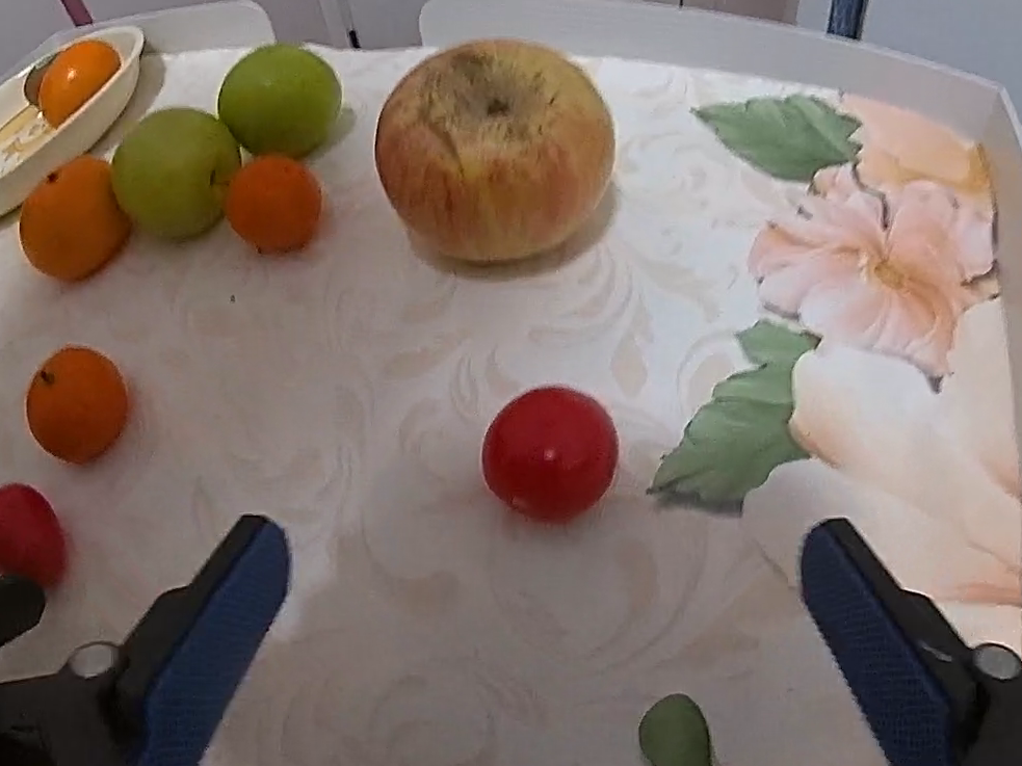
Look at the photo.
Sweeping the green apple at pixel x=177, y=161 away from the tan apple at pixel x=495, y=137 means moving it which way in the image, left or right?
Left
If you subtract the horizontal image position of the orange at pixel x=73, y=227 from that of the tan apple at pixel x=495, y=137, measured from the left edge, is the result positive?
Yes
